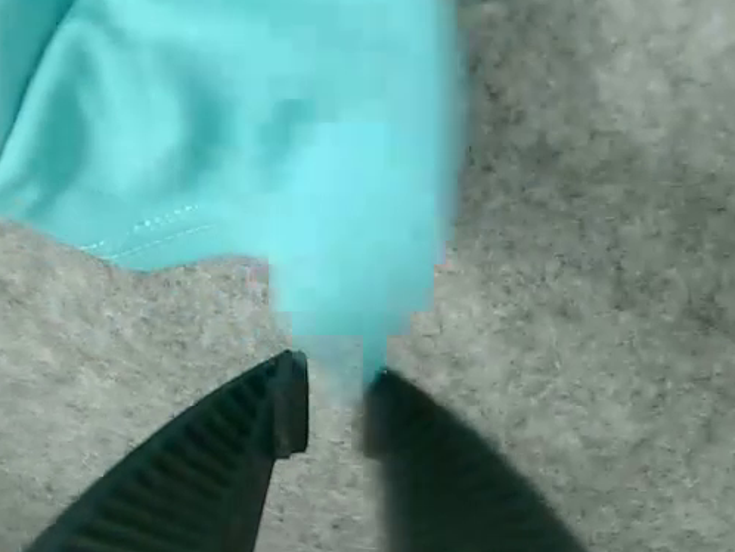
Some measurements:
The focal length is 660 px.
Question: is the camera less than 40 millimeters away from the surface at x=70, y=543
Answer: no

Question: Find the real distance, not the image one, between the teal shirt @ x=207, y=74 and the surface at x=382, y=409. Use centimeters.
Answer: 7.6

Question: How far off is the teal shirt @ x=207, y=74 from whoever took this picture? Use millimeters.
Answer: 135

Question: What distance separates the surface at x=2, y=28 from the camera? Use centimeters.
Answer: 13.5

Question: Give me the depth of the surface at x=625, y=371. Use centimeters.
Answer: 18.0

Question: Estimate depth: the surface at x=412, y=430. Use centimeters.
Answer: 11.3

